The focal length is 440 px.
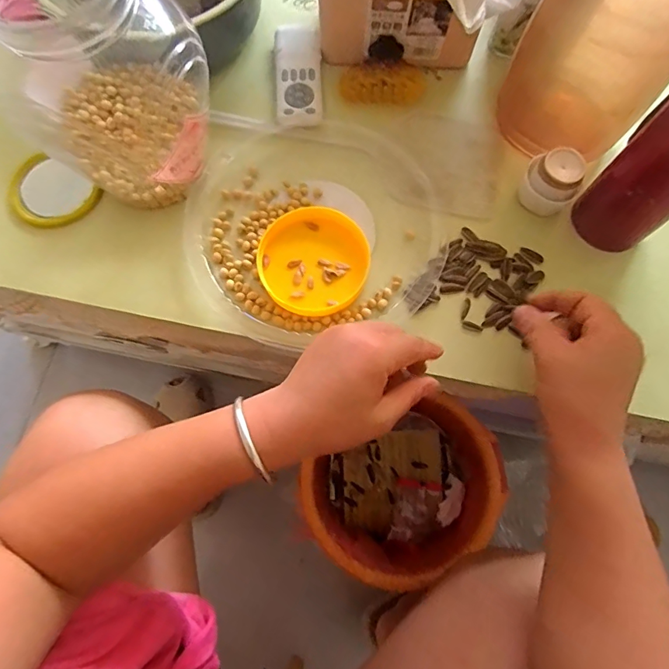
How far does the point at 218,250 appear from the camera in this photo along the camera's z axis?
412 millimetres

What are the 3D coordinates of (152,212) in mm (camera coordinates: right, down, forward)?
(-177, -119, 432)

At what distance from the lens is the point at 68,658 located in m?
0.312

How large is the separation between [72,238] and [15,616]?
0.308 metres

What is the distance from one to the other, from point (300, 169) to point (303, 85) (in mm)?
93

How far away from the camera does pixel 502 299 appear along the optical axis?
0.401 m

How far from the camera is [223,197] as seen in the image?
43.2cm

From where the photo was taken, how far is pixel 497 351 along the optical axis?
1.279 ft

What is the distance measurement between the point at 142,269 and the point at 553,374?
14.01 inches

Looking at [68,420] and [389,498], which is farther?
[389,498]

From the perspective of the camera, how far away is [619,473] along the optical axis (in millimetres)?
285

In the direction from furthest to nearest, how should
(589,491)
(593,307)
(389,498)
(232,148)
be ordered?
(389,498) → (232,148) → (593,307) → (589,491)

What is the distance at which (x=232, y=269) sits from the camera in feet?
1.330

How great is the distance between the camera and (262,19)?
1.636ft

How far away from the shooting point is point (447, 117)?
45.8cm

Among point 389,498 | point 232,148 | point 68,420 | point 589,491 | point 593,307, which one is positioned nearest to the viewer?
point 589,491

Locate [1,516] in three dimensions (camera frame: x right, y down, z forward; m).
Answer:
(-0.219, 0.120, 0.292)

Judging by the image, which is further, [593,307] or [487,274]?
[487,274]

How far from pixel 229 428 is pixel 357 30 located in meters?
0.400

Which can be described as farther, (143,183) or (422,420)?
(422,420)

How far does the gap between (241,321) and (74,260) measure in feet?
0.558

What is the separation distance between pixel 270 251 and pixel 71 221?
0.199 m

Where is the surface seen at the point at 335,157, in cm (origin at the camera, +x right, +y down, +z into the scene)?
(0.1, -17.7, 44.6)
